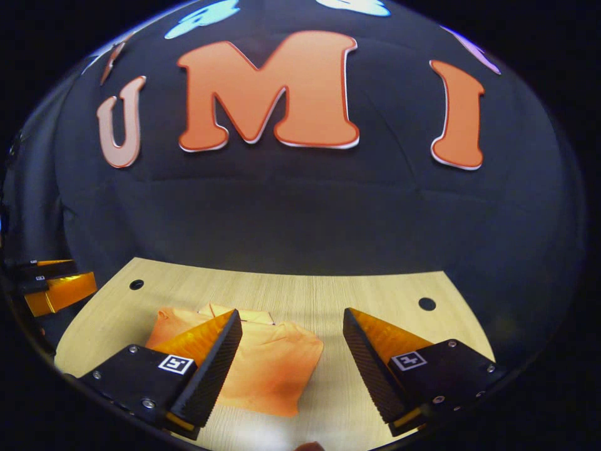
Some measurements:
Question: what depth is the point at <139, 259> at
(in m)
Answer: 0.543 m

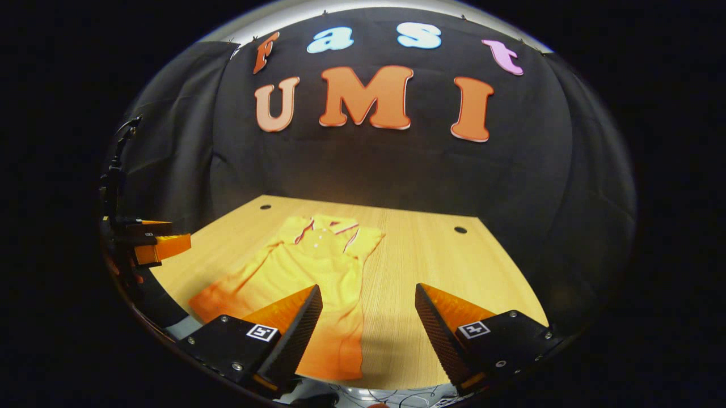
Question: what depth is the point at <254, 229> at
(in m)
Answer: 0.552 m

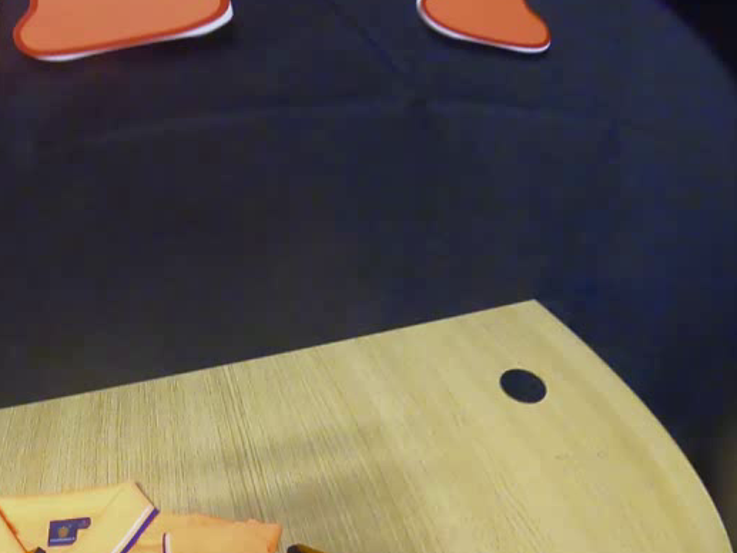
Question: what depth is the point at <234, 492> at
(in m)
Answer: 0.317 m

